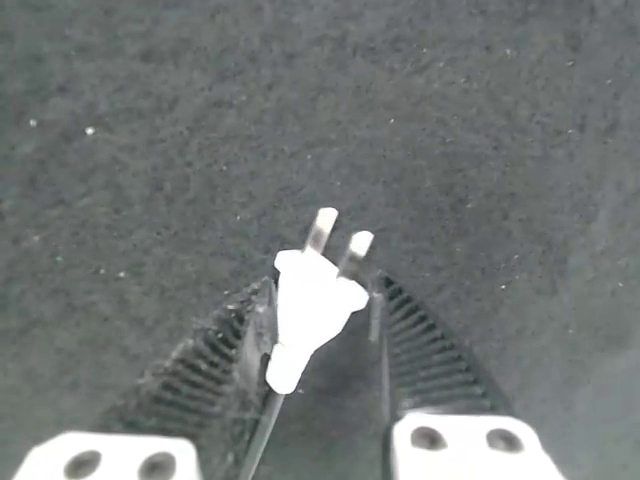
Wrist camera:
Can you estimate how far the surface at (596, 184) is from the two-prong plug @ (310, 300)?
roughly 98 mm
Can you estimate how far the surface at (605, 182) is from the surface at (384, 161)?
roughly 76 mm
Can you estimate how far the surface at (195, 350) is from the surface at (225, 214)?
roughly 34 mm
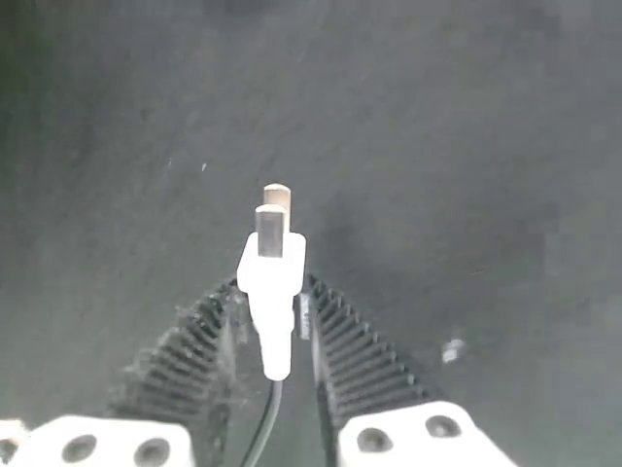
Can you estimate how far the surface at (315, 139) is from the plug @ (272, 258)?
roughly 57 mm
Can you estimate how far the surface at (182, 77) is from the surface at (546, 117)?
roughly 134 mm
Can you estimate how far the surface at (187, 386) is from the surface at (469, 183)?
roughly 130 mm
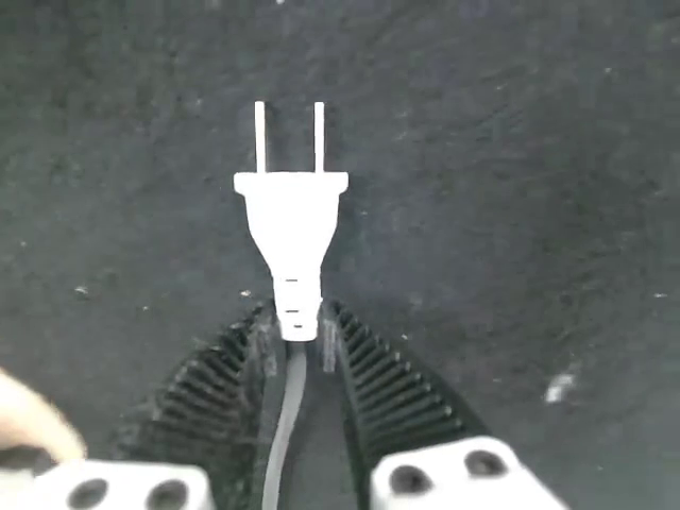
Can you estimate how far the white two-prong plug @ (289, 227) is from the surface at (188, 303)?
roughly 39 mm
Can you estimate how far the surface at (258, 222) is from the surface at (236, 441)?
roughly 45 mm
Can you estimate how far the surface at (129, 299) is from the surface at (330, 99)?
roughly 72 mm
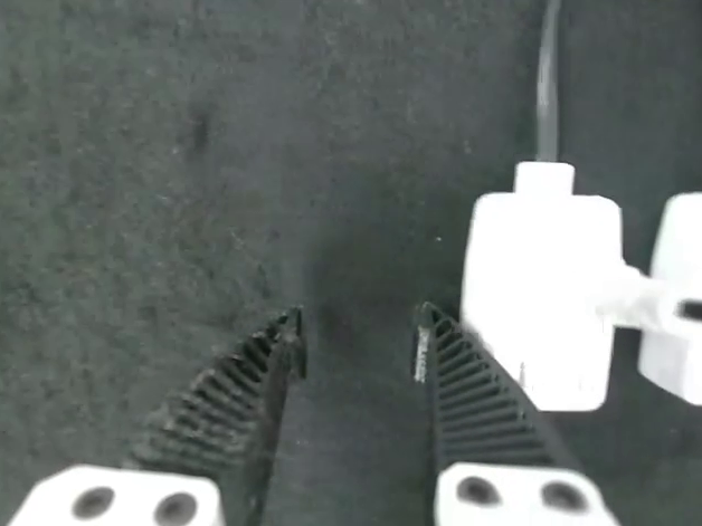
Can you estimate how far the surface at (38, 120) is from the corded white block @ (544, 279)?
roughly 119 mm
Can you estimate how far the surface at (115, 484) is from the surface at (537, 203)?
roughly 96 mm
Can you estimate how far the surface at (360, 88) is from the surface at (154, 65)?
roughly 46 mm
